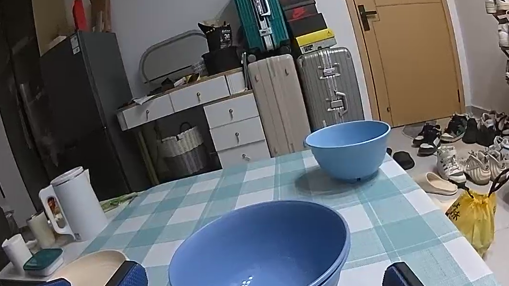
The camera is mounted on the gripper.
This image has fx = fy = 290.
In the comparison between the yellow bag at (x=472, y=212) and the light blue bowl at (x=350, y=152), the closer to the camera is the light blue bowl.
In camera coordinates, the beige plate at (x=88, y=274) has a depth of 0.420 m.
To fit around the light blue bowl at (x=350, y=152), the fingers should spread 0.130 m.
